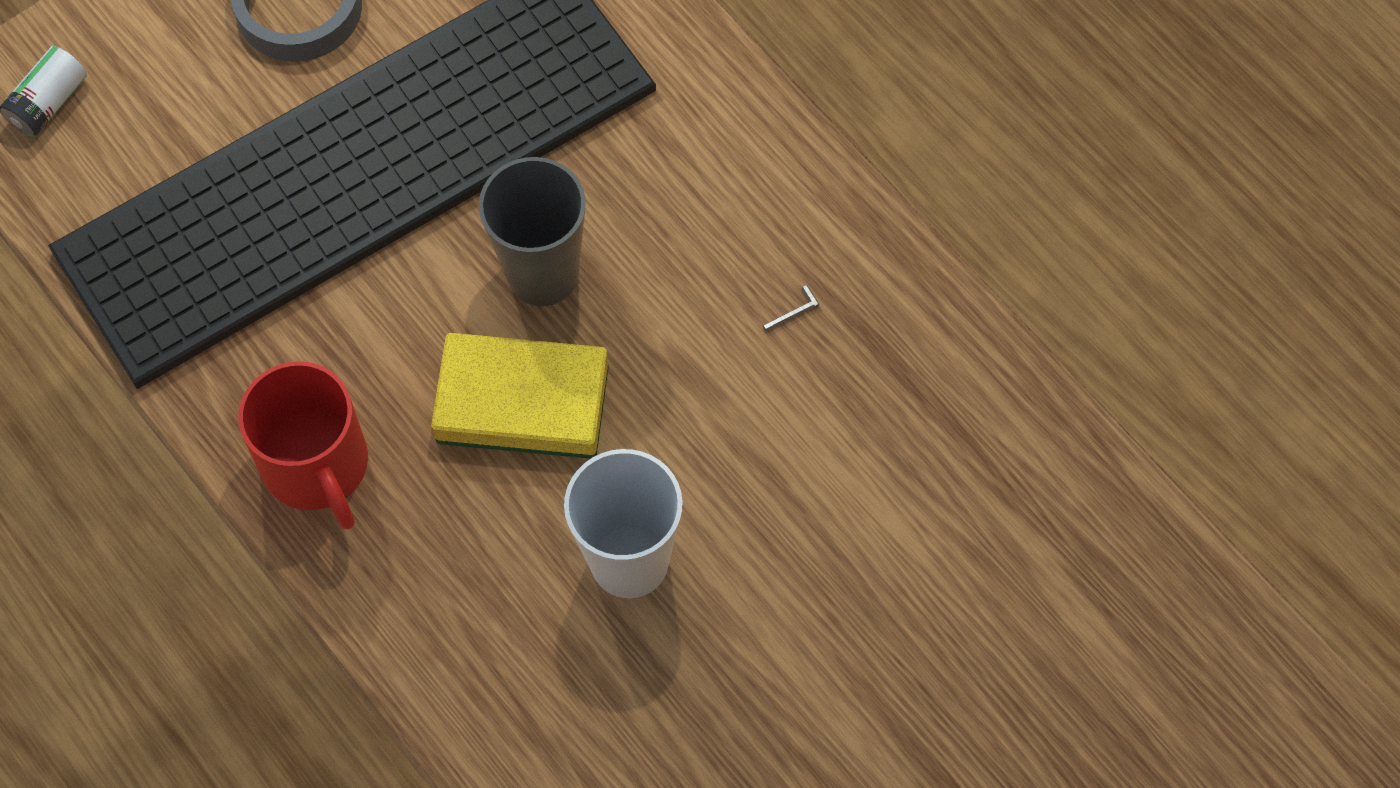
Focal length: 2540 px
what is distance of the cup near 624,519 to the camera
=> about 1.73 metres
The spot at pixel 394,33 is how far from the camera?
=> about 1.90 metres
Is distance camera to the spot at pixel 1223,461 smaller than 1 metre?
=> nope
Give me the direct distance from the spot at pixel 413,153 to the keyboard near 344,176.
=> about 0.05 metres
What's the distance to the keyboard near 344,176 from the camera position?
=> about 1.83 metres
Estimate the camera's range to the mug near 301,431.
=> about 1.77 metres
